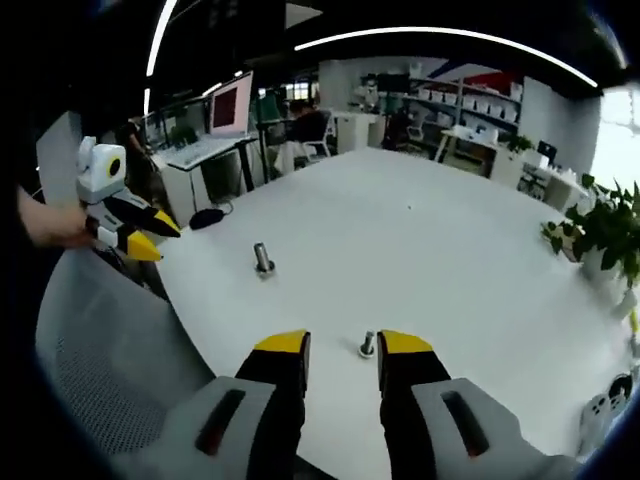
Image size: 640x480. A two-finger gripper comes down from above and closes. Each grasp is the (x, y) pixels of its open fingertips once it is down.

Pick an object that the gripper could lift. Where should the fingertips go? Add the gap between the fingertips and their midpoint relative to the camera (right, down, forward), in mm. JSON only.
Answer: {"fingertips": [[249, 259], [275, 257]], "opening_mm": 49, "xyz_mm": [-127, 34, 362]}

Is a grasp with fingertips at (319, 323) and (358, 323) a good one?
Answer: No

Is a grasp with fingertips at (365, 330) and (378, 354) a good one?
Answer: Yes

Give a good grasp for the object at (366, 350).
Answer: [[359, 327], [374, 362]]

